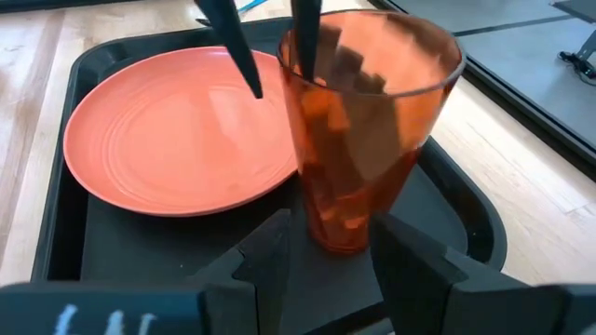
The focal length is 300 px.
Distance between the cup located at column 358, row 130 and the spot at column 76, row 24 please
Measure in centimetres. It's about 56.5 cm.
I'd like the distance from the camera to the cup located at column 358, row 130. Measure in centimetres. Its depth is about 13.4 cm.
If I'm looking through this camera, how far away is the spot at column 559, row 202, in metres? Close to 0.280 m.
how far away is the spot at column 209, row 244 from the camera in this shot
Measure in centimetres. I'd estimate 24.4 cm.
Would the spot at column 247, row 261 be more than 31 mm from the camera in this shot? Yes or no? Yes
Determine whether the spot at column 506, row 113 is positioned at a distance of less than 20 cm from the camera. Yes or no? No
